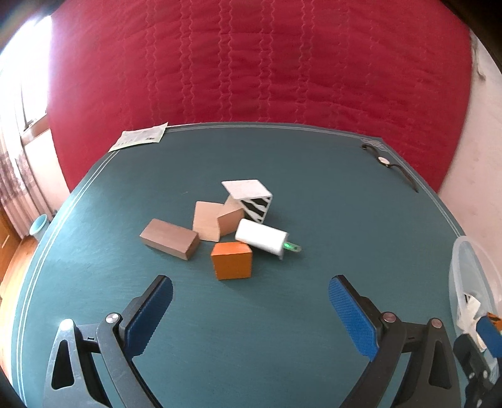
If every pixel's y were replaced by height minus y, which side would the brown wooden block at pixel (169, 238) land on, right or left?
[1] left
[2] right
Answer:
[1] left
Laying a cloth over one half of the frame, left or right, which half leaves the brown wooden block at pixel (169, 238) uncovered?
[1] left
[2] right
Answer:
[2] right
